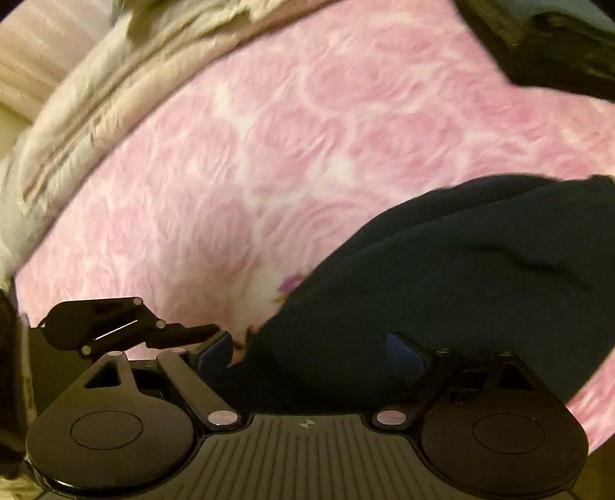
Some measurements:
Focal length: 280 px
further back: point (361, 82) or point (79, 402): Point (361, 82).
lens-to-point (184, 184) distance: 35.1 cm.
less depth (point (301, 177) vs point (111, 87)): Point (301, 177).
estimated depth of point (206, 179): 33.5 cm.
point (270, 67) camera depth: 34.7 cm.
